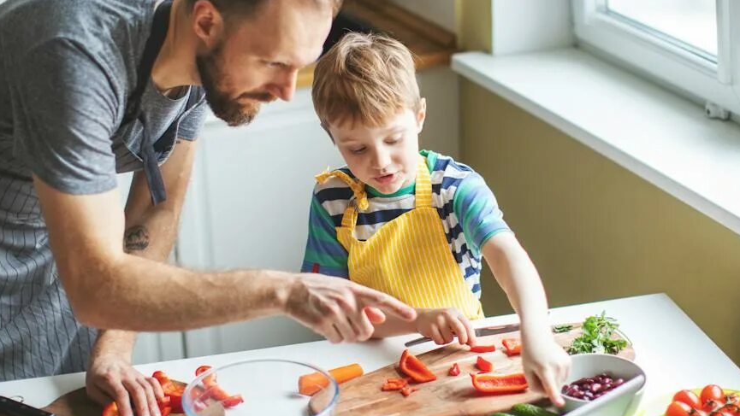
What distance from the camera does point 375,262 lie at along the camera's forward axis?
71.5 inches

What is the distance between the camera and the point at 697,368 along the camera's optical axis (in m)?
1.57

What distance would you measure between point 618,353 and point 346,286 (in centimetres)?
44

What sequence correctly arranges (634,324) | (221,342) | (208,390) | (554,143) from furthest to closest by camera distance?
(221,342), (554,143), (634,324), (208,390)

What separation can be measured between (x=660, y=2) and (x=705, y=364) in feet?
3.21

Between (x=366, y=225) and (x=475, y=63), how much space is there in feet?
2.78

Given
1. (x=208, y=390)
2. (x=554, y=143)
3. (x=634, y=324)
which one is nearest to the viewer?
(x=208, y=390)

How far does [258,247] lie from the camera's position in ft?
8.86

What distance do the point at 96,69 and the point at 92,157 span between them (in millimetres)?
116

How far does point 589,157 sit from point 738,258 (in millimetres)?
480

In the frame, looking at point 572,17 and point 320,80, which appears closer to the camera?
point 320,80

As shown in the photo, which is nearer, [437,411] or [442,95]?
[437,411]

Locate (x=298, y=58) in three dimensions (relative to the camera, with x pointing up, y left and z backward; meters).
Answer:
(0.19, 0.09, -1.45)

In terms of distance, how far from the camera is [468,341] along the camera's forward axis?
1598mm

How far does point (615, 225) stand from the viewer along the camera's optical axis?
2.19 metres

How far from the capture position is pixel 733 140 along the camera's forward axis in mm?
2008

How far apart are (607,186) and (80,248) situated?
3.82 ft

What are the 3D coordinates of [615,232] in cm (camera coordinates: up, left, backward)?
(-5, -49, -220)

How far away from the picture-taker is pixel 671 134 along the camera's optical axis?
2.05m

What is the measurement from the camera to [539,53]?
2594 mm

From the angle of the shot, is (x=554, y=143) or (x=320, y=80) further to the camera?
(x=554, y=143)

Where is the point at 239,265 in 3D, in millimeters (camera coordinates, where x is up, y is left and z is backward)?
(-137, 313, -2686)

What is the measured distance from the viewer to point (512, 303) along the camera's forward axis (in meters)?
1.61
